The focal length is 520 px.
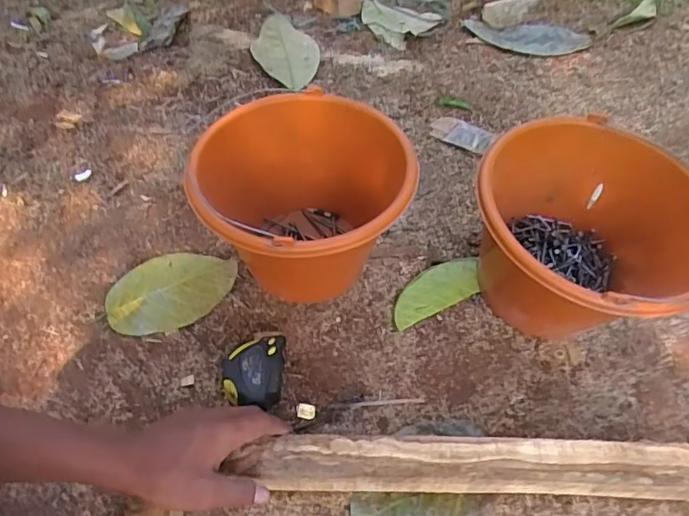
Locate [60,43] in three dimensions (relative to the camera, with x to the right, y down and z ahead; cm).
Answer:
(-56.8, -42.9, 101.2)

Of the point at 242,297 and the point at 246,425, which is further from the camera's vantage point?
the point at 242,297

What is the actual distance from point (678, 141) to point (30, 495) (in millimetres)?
1010

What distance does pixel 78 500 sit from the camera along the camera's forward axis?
0.507 m

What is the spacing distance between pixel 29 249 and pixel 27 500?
328 millimetres

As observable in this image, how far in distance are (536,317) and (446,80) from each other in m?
0.518

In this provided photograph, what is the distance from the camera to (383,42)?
1031 mm

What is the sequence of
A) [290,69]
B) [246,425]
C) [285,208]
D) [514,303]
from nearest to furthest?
[246,425], [514,303], [285,208], [290,69]

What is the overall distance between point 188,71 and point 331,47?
0.931 feet

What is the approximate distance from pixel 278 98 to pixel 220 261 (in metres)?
0.218

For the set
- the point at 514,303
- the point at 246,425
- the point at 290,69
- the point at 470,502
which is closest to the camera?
the point at 246,425

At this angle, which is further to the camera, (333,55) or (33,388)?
(333,55)

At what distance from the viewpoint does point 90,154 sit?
2.615 feet

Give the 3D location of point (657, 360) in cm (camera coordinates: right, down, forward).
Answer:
(36.3, 11.8, 63.5)

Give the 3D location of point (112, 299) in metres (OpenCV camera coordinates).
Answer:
(-0.289, 0.052, 0.638)

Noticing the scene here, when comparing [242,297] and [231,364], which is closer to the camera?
[231,364]

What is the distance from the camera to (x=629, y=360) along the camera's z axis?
63.4cm

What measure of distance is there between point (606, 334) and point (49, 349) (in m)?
0.662

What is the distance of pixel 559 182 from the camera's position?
2.158 ft

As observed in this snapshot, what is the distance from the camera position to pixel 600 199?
25.82 inches

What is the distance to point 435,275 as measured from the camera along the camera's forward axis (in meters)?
0.682

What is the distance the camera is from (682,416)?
0.593m

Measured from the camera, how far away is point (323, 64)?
980mm
